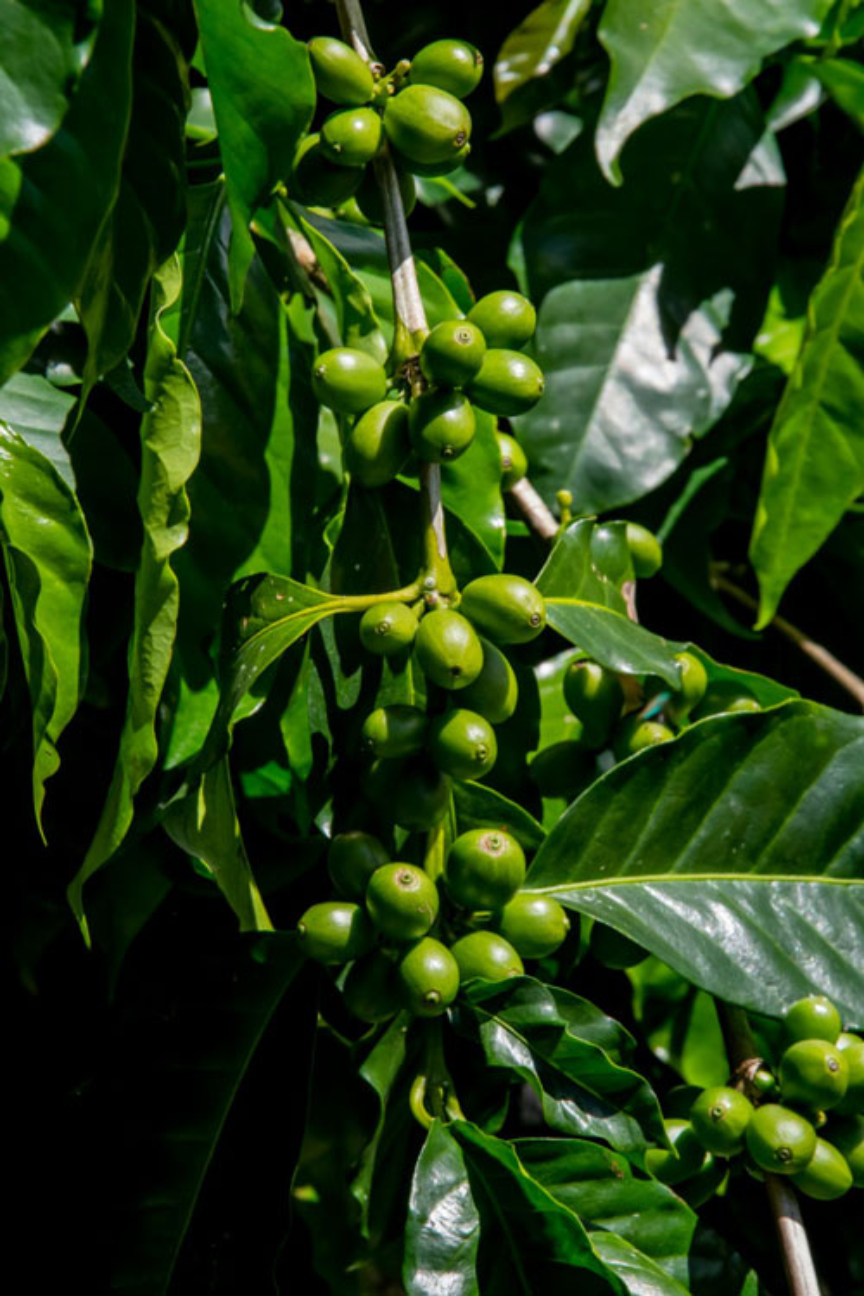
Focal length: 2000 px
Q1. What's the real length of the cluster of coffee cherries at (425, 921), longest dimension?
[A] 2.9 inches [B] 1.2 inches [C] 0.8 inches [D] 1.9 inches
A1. [D]

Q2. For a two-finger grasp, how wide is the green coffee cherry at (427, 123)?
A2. 0.5 inches

